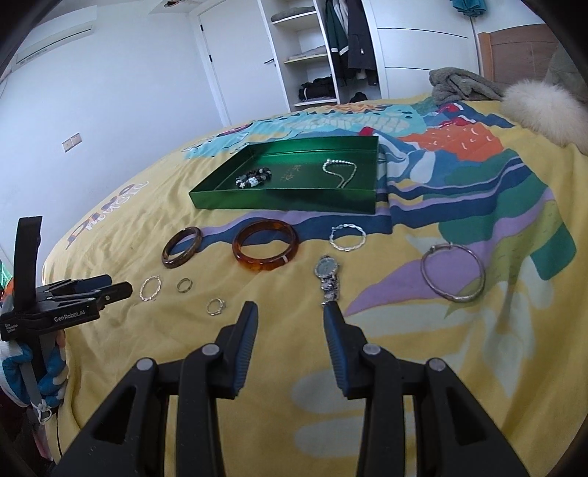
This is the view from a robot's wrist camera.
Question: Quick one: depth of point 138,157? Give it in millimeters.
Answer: ~1557 millimeters

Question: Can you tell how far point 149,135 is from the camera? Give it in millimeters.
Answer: ~1591 millimeters

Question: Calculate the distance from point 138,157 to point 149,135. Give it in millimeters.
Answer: ~239 millimeters

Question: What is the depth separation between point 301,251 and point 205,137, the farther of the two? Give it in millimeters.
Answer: ~857 millimeters

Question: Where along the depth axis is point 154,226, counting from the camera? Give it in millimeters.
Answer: ~383 millimeters

